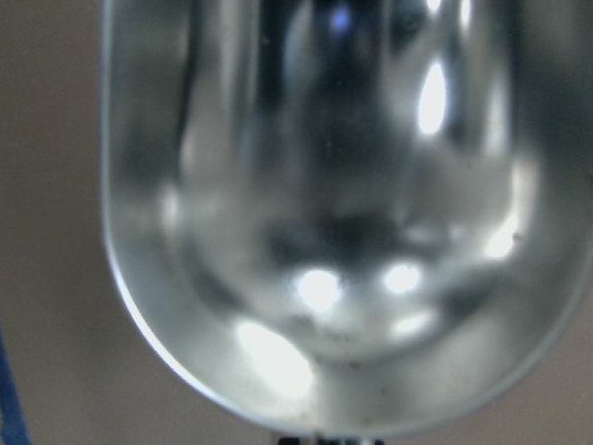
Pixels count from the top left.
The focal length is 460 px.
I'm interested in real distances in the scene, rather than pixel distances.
The distance separating pixel x=524, y=240 and pixel x=272, y=84 is roughly 3.9 inches.
The image puts pixel x=296, y=383 at a depth of 5.4 inches.
Measured from the camera, pixel x=524, y=240 is 6.1 inches away.
For pixel x=241, y=243 versus pixel x=188, y=26, the deeper object is pixel x=241, y=243.
The distance from the camera to pixel x=376, y=296 is 5.9 inches.
The distance from the camera to pixel x=187, y=230 comes out to 5.4 inches.
The z-distance from the camera to pixel x=272, y=84 is 5.0 inches.
Pixel x=187, y=230 and pixel x=188, y=26 are 2.2 inches apart.
